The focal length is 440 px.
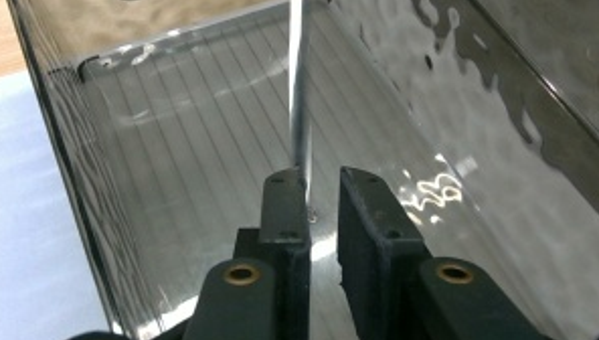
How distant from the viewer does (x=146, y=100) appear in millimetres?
221

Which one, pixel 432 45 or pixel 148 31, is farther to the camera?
pixel 148 31

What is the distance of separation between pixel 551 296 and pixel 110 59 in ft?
0.780

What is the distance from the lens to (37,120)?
213 millimetres

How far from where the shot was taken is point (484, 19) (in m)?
0.163

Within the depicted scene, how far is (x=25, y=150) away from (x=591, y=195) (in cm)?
23.5

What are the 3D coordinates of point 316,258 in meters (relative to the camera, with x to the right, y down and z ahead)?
(0.007, 0.038, 0.191)

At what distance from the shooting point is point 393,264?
2.94 inches

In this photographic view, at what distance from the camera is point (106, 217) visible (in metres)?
0.143

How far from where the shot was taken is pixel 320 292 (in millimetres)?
184

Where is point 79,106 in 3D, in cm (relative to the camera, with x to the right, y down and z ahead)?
(-9.6, -2.8, 18.9)

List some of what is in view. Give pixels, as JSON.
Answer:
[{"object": "thin metal rod", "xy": [298, 61]}]

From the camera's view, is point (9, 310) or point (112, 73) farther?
point (112, 73)

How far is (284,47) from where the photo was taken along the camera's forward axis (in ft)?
0.800

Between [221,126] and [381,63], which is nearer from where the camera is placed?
[221,126]

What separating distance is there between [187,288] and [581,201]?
0.151m

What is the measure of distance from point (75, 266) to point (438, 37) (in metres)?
0.182

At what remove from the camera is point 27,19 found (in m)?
0.153
